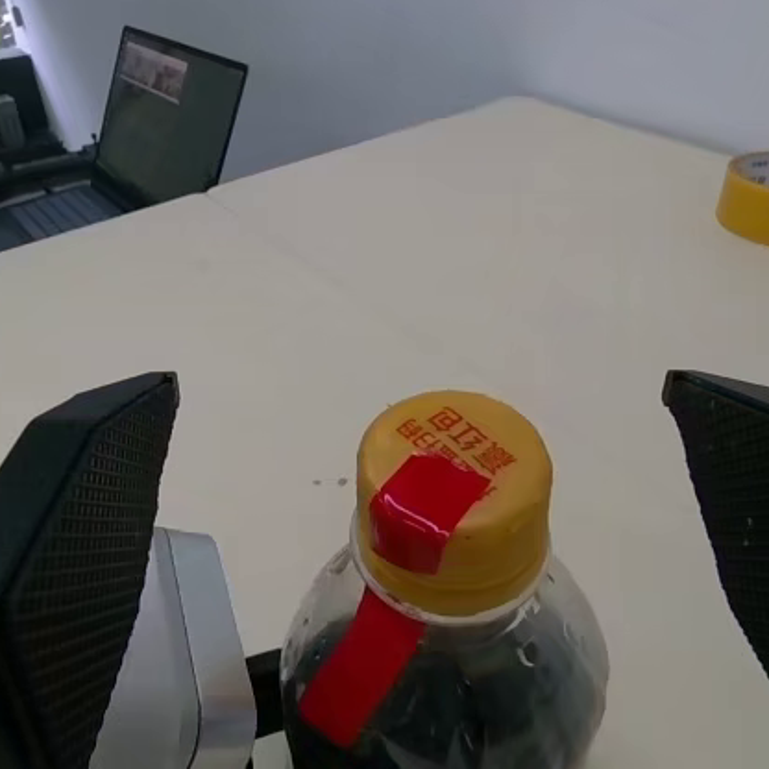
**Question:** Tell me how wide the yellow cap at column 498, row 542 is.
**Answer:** 27 mm.

